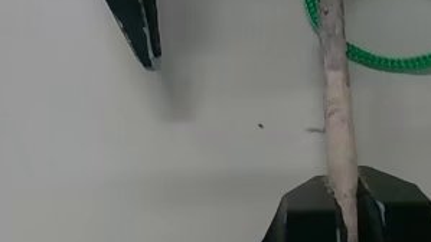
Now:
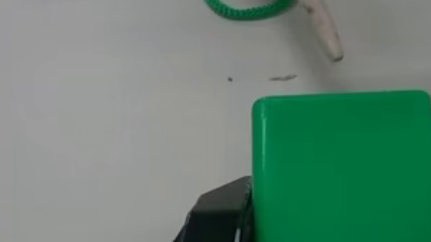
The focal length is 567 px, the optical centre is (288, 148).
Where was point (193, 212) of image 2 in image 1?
on the gripper
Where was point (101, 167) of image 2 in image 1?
out of view
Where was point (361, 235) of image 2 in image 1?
out of view
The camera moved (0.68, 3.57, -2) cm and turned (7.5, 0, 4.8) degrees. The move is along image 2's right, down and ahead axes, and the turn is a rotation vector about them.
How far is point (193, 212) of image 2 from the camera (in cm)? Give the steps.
Same point in image 1: it moves with the camera, so can't triangulate
Depth by eye ≈ 7.5 cm
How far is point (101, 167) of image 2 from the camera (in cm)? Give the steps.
Same point in image 1: out of view, so can't triangulate
Depth by eye ≈ 11.2 cm
